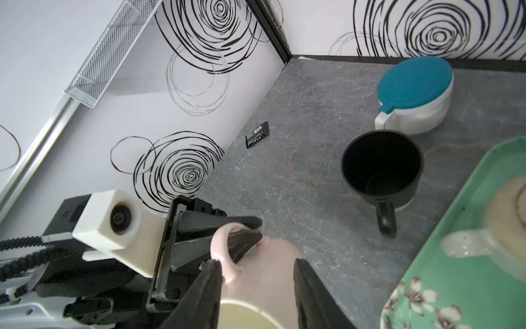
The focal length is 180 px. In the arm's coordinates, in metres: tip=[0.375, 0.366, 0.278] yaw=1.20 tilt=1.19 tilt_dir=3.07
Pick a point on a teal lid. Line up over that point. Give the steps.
Teal lid: pixel (419, 78)
Spot straight below the gripper: (362, 290)
Error right in the picture ≈ 0.166 m
Error up in the picture ≈ 0.229 m
Picture right, in the arm's axes = (cos(yaw), sin(yaw)) = (cos(1.20), sin(1.20)) = (0.362, 0.932)
Picture up, in the arm's axes = (-sin(yaw), cos(yaw)) = (-0.932, 0.362)
Move = error right × picture right + error up × picture up = 0.166 × (0.362, 0.932) + 0.229 × (-0.932, 0.362) = (-0.153, 0.238) m
Target = tip + move = (0.375, 0.366) + (-0.153, 0.238) = (0.222, 0.604) m
Distance to move = √((-0.153)² + 0.238²) = 0.283 m
Lined up before moving (within 0.02 m)? 0.283 ≥ 0.02, so no
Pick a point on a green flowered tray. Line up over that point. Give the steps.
Green flowered tray: pixel (450, 294)
Spot straight below the gripper: (362, 290)
Error right in the picture ≈ 0.094 m
Error up in the picture ≈ -0.007 m
Picture right, in the arm's axes = (cos(yaw), sin(yaw)) = (cos(1.20), sin(1.20)) = (0.362, 0.932)
Picture up, in the arm's axes = (-sin(yaw), cos(yaw)) = (-0.932, 0.362)
Move = error right × picture right + error up × picture up = 0.094 × (0.362, 0.932) + (-0.007) × (-0.932, 0.362) = (0.041, 0.085) m
Target = tip + move = (0.375, 0.366) + (0.041, 0.085) = (0.416, 0.451) m
Distance to move = √(0.041² + 0.085²) = 0.094 m
Lined up before moving (within 0.02 m)? 0.094 ≥ 0.02, so no
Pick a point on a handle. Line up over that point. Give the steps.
Handle: pixel (386, 216)
Spot straight below the gripper: (362, 290)
Error right in the picture ≈ 0.063 m
Error up in the picture ≈ 0.063 m
Picture right, in the arm's axes = (cos(yaw), sin(yaw)) = (cos(1.20), sin(1.20)) = (0.362, 0.932)
Picture up, in the arm's axes = (-sin(yaw), cos(yaw)) = (-0.932, 0.362)
Move = error right × picture right + error up × picture up = 0.063 × (0.362, 0.932) + 0.063 × (-0.932, 0.362) = (-0.036, 0.082) m
Target = tip + move = (0.375, 0.366) + (-0.036, 0.082) = (0.339, 0.448) m
Distance to move = √((-0.036)² + 0.082²) = 0.090 m
Lined up before moving (within 0.02 m)? 0.090 ≥ 0.02, so no
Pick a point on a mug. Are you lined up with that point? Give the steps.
Mug: pixel (382, 160)
Spot straight below the gripper: (362, 290)
Error right in the picture ≈ 0.088 m
Error up in the picture ≈ 0.155 m
Picture right, in the arm's axes = (cos(yaw), sin(yaw)) = (cos(1.20), sin(1.20)) = (0.362, 0.932)
Picture up, in the arm's axes = (-sin(yaw), cos(yaw)) = (-0.932, 0.362)
Move = error right × picture right + error up × picture up = 0.088 × (0.362, 0.932) + 0.155 × (-0.932, 0.362) = (-0.113, 0.138) m
Target = tip + move = (0.375, 0.366) + (-0.113, 0.138) = (0.262, 0.504) m
Distance to move = √((-0.113)² + 0.138²) = 0.178 m
Lined up (within 0.02 m)? 0.178 ≥ 0.02, so no
